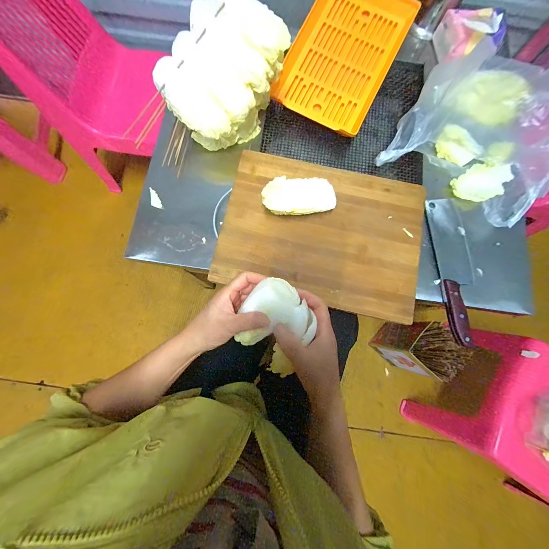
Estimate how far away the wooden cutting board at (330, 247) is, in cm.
45.0
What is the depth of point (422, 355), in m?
0.691
